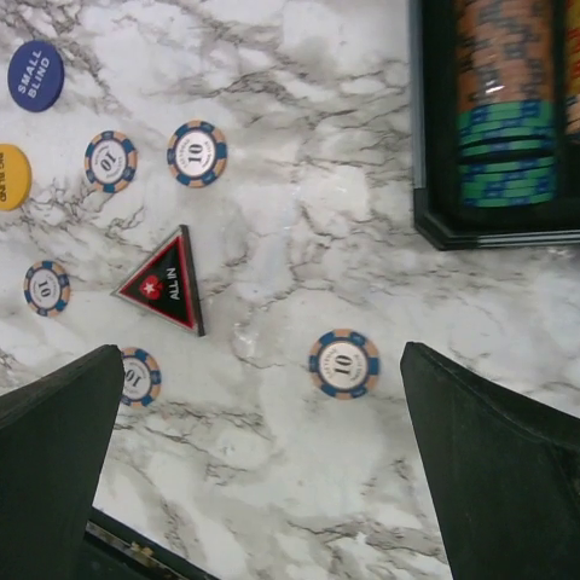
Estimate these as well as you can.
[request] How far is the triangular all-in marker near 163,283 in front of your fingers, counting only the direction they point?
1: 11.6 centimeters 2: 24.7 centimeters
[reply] 1
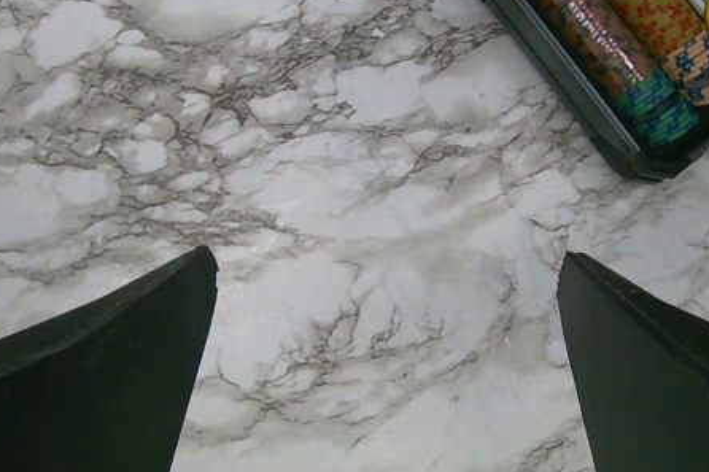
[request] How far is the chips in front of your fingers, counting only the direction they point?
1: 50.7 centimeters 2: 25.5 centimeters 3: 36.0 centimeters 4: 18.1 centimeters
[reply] 2
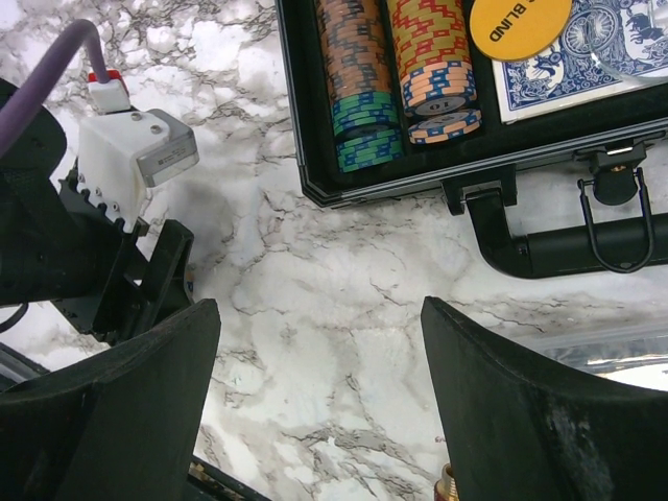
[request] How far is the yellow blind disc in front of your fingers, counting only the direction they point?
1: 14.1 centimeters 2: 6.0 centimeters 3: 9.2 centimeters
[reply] 1
